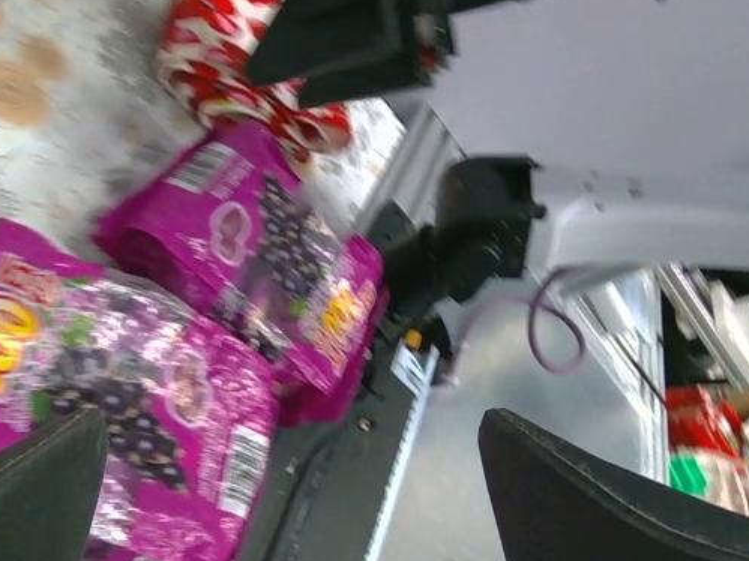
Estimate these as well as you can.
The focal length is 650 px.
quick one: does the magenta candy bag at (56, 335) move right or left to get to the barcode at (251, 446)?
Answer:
right
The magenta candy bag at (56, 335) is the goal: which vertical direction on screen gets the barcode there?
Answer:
up
